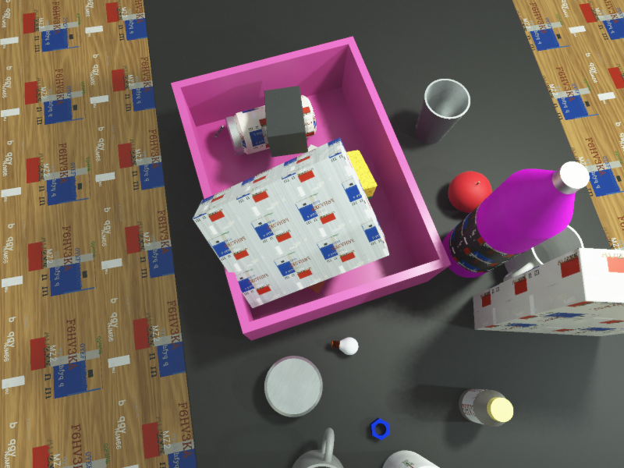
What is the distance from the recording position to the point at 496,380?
0.715m

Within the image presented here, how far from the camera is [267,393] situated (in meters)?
0.665

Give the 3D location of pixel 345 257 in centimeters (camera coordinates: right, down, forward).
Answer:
(4.4, 3.1, 61.6)

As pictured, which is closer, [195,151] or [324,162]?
[324,162]

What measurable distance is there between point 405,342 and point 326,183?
12.25 inches

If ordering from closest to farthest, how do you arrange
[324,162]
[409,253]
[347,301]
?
[324,162] < [347,301] < [409,253]

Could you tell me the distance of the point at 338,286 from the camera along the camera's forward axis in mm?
746

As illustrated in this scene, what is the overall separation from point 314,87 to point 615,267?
55.8 cm

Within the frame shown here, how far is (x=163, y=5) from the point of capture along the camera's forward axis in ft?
2.956

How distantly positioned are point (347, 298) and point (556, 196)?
280 mm

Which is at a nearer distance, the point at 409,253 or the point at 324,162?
the point at 324,162

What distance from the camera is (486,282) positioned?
0.760 metres

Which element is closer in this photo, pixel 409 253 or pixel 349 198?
pixel 349 198

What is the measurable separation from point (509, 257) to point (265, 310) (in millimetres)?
369

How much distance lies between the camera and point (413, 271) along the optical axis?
638 mm

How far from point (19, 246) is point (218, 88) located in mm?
1032

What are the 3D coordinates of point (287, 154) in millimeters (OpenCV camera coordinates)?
(-37, -121, 697)

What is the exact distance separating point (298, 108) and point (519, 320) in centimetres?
42.9

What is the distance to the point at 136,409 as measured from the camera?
4.206ft

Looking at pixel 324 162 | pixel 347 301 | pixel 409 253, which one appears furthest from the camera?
pixel 409 253

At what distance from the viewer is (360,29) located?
0.901 m

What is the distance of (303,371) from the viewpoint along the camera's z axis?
0.675m

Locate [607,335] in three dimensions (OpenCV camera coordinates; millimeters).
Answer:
(459, 157, 718)
